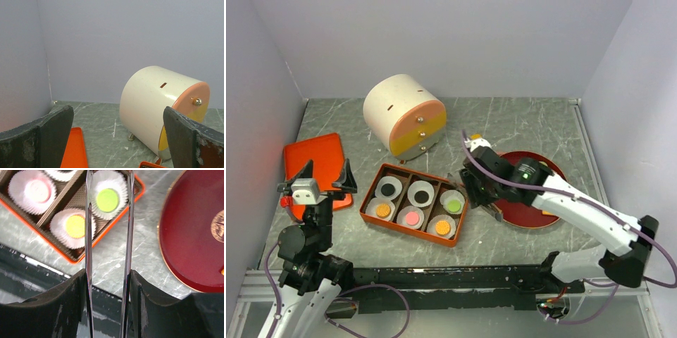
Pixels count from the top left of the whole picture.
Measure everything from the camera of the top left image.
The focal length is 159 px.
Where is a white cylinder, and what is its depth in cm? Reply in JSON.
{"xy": [152, 99], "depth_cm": 40.2}
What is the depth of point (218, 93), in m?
0.751
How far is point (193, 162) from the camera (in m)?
0.085
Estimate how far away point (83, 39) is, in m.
0.646
